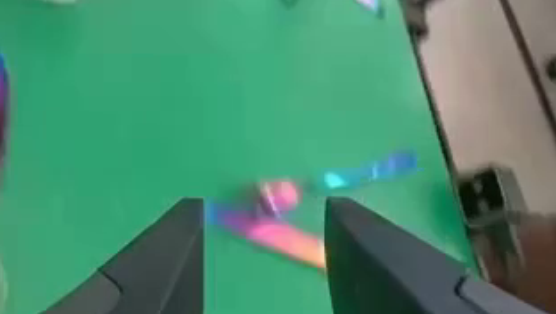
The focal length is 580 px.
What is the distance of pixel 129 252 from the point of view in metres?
0.078

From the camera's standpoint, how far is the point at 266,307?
38.6 cm

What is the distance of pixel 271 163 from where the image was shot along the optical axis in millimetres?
439

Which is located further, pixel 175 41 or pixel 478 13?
pixel 478 13

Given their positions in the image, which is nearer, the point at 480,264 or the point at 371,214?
the point at 371,214

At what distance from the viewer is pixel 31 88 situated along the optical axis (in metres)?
0.358

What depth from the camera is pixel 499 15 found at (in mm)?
2554

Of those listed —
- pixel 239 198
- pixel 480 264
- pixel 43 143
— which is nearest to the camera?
pixel 43 143

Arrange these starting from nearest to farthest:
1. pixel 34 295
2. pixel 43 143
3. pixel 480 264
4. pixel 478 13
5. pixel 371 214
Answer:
1. pixel 371 214
2. pixel 34 295
3. pixel 43 143
4. pixel 480 264
5. pixel 478 13

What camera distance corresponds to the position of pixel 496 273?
0.505 m

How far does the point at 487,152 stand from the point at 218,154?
5.910 feet

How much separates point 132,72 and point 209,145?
76 millimetres

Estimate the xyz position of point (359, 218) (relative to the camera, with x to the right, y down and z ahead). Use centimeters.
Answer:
(1.3, 1.0, 9.6)

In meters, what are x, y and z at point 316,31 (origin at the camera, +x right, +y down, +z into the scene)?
(0.034, -0.116, 0.535)

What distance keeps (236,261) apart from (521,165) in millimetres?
1945

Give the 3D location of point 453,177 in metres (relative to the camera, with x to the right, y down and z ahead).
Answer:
(0.156, 0.018, 0.537)

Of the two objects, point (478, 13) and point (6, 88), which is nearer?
point (6, 88)

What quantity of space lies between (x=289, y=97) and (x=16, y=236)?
245 millimetres

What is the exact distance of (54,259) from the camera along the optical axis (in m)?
0.324

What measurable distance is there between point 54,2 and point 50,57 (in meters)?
0.048

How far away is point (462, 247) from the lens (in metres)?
0.509

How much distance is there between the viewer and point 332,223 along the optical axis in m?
0.105

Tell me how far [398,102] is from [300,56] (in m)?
0.108
